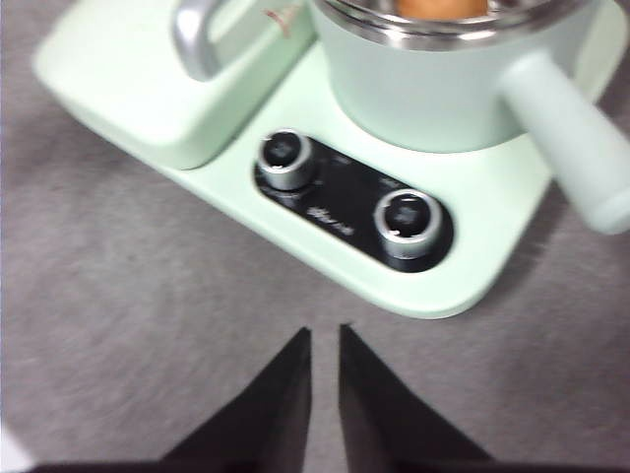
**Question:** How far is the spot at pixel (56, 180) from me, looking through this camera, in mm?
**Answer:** Close to 395 mm.

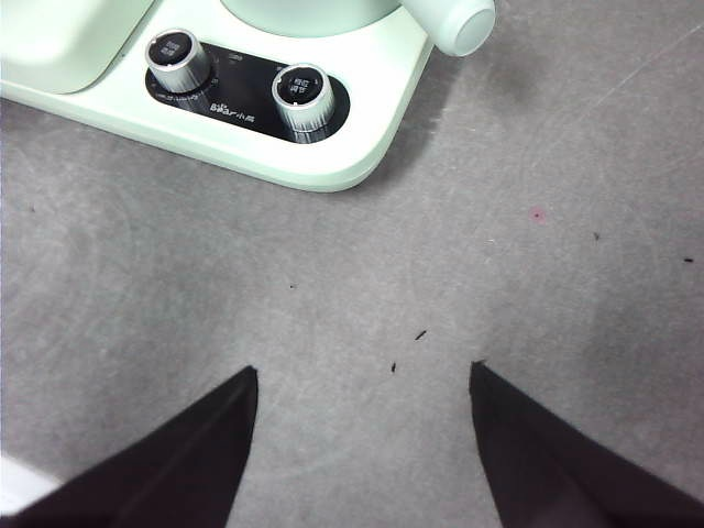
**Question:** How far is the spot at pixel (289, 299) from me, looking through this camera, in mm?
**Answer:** Close to 314 mm.

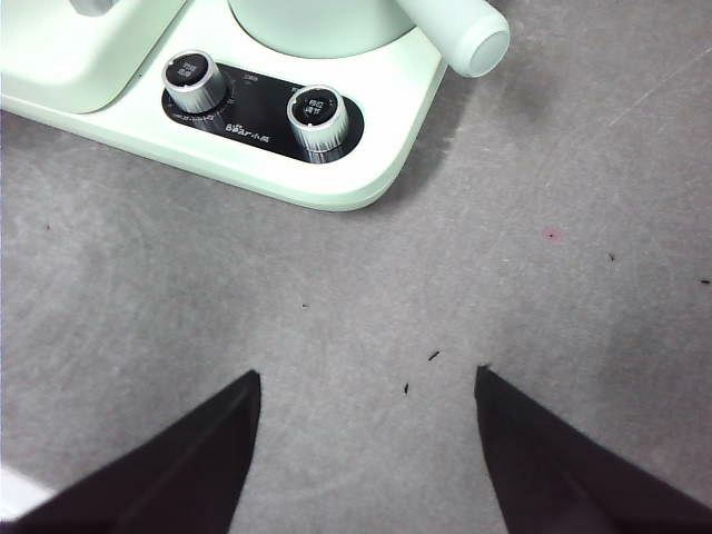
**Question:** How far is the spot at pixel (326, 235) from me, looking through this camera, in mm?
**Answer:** Close to 338 mm.

